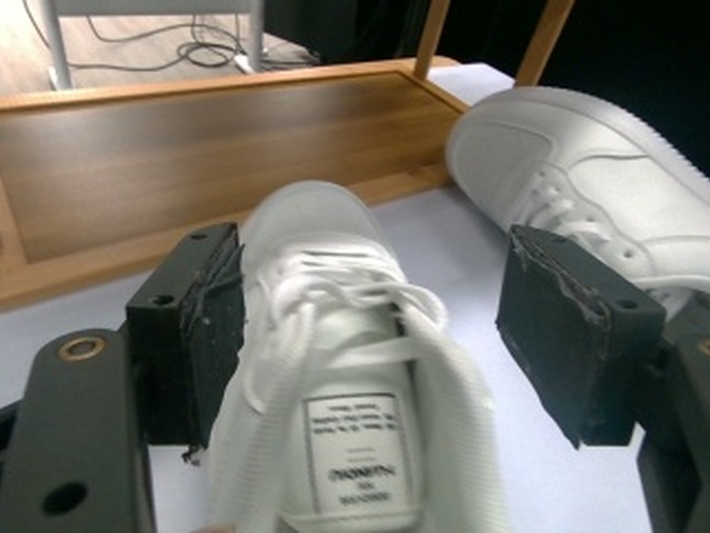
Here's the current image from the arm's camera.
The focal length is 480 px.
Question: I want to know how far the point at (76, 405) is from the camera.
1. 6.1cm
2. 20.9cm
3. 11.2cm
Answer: 1.

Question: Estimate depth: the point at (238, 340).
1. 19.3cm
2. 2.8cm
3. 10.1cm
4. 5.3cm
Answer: 3.

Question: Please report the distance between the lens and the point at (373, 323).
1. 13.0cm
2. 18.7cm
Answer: 2.

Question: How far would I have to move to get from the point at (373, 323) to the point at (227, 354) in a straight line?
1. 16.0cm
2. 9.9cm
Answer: 2.

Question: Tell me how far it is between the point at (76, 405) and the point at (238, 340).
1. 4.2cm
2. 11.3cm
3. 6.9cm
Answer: 1.

